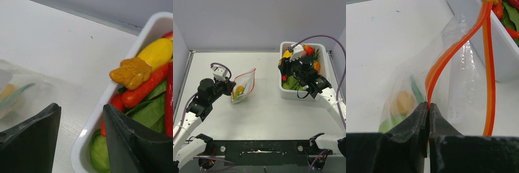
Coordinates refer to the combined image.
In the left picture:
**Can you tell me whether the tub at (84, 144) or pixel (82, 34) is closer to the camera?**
the tub at (84, 144)

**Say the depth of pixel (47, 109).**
119 mm

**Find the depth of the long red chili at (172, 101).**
300 mm

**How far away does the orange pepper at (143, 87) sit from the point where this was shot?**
317 mm

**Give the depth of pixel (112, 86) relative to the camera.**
314 mm

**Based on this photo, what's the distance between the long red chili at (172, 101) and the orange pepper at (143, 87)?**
58 mm

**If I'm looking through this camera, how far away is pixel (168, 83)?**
314 mm

